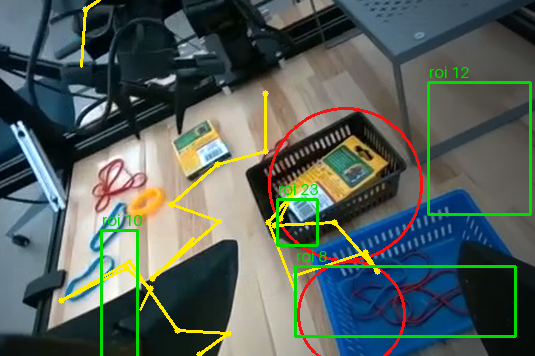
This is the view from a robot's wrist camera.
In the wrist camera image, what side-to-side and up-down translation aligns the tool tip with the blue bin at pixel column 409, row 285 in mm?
Right 81 mm and down 159 mm.

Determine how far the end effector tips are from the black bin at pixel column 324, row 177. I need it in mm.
About 337 mm.

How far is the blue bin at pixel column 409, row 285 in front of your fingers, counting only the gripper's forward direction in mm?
About 217 mm.

